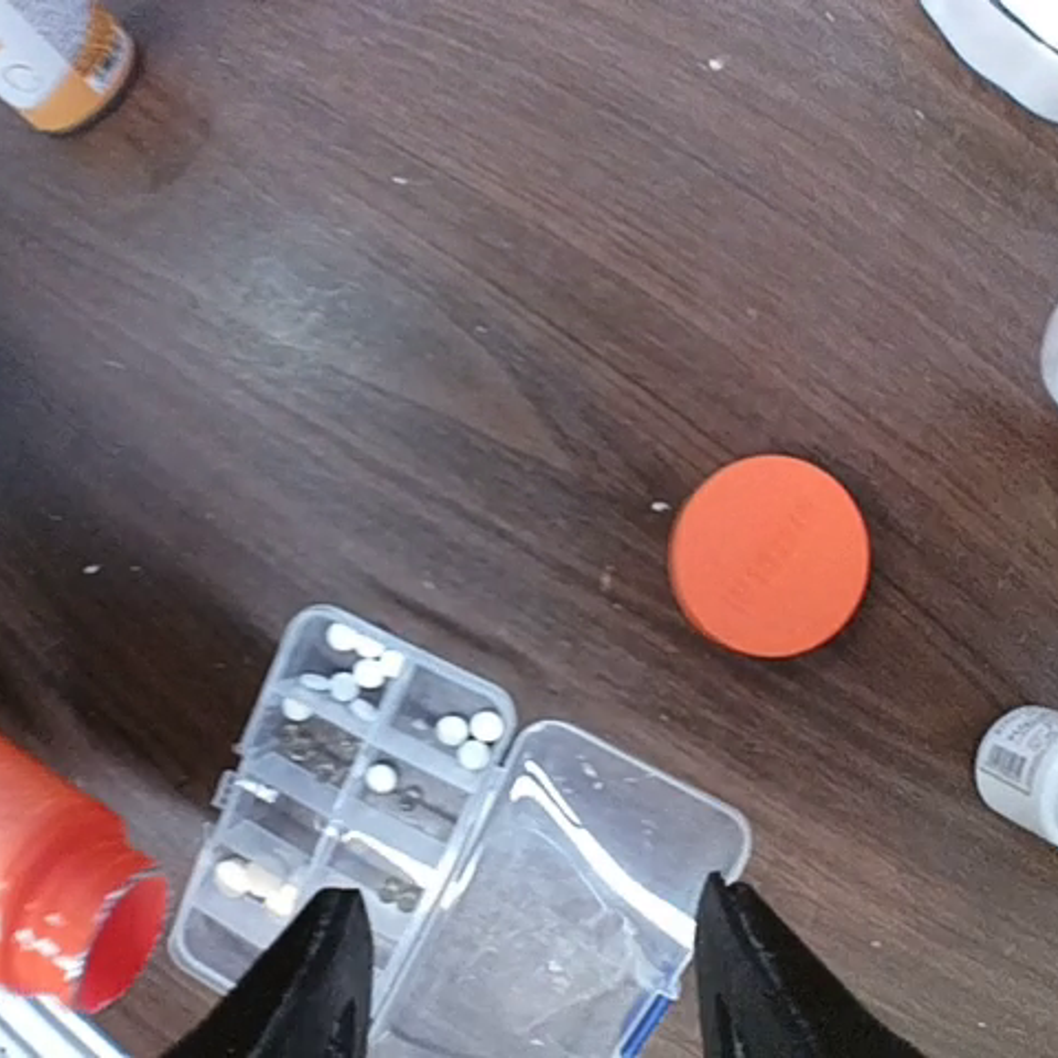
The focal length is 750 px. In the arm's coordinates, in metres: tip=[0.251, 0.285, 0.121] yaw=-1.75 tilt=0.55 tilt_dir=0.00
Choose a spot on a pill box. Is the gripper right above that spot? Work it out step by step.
Pill box: at (532, 882)
Where the gripper would land: (573, 772)
Offset right in the picture: about -0.012 m
Offset up in the picture: about -0.034 m
Picture right, in the arm's axes = (cos(yaw), sin(yaw)) = (cos(-1.75), sin(-1.75)) = (-0.178, -0.984)
Picture up, in the arm's axes = (-sin(yaw), cos(yaw)) = (0.984, -0.178)
Move = offset right * picture right + offset up * picture up = -0.012 * (-0.178, -0.984) + (-0.034) * (0.984, -0.178) = (-0.031, 0.018) m
New position = tip + move = (0.251, 0.285) + (-0.031, 0.018) = (0.220, 0.303) m
Distance to move = sqrt((-0.031)^2 + 0.018^2) = 0.036 m
Lined up (within 0.02 m)? 0.036 >= 0.02, so no
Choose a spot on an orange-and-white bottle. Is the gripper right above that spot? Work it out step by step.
Orange-and-white bottle: at (56, 56)
Where the gripper would land: (573, 772)
Offset right in the picture: about -0.173 m
Offset up in the picture: about 0.237 m
Picture right, in the arm's axes = (cos(yaw), sin(yaw)) = (cos(-1.75), sin(-1.75)) = (-0.178, -0.984)
Picture up, in the arm's axes = (-sin(yaw), cos(yaw)) = (0.984, -0.178)
Move = offset right * picture right + offset up * picture up = -0.173 * (-0.178, -0.984) + 0.237 * (0.984, -0.178) = (0.264, 0.128) m
New position = tip + move = (0.251, 0.285) + (0.264, 0.128) = (0.515, 0.413) m
Distance to move = sqrt(0.264^2 + 0.128^2) = 0.293 m
Lined up (within 0.02 m)? 0.293 >= 0.02, so no
